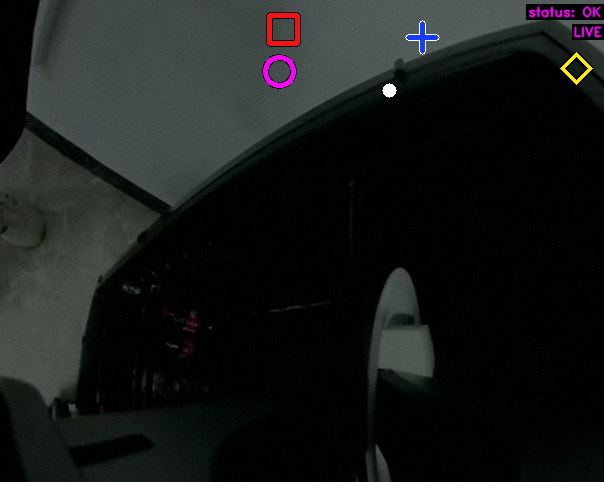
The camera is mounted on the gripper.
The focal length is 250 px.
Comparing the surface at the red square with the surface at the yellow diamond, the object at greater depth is the surface at the red square.
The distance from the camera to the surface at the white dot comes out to 13 centimetres.
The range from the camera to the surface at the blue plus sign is 33 centimetres.
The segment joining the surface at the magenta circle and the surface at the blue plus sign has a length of 27 centimetres.
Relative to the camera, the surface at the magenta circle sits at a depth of 45 centimetres.
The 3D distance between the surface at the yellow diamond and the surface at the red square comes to 47 centimetres.
